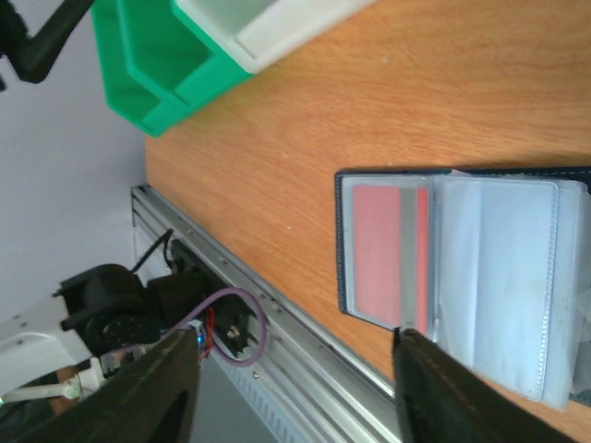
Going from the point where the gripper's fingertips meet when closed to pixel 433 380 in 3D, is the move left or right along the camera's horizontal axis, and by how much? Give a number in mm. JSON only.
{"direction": "right", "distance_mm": 26}

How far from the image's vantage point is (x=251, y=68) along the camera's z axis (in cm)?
25.6

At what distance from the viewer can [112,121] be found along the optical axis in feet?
1.991

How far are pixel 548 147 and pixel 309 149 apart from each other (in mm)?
156

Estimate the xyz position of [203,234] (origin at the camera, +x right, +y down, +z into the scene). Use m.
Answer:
(-0.112, 0.020, 0.456)

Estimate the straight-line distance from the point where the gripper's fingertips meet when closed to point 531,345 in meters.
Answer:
0.115

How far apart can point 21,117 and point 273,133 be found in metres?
0.455

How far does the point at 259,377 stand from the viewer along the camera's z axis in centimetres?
38.3

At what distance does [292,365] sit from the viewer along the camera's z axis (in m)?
0.338

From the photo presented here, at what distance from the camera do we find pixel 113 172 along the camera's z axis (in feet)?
2.105

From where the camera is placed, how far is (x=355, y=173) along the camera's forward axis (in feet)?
0.778

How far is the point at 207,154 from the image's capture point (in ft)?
1.354

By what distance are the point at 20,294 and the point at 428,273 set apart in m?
0.710

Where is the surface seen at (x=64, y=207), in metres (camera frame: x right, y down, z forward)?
(-0.391, -0.020, 0.616)

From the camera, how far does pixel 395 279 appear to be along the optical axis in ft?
0.709

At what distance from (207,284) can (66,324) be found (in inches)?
5.80

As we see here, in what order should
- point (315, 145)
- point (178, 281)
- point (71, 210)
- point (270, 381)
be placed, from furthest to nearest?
point (71, 210), point (178, 281), point (270, 381), point (315, 145)

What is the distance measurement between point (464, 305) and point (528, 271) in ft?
0.129

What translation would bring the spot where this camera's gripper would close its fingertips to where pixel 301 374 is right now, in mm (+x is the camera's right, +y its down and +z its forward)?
(7, 107, 232)

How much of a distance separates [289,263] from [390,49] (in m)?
0.187

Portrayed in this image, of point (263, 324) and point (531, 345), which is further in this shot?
point (263, 324)

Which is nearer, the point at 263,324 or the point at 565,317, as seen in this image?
the point at 565,317

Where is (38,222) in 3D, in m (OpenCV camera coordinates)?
(-0.425, 0.007, 0.601)

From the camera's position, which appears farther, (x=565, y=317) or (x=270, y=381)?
(x=270, y=381)

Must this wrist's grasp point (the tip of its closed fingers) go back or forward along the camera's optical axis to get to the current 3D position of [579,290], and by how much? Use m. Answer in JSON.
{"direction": "forward", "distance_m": 0.038}

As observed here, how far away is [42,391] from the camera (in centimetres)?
116.7

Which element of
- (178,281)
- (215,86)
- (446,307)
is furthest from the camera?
(178,281)
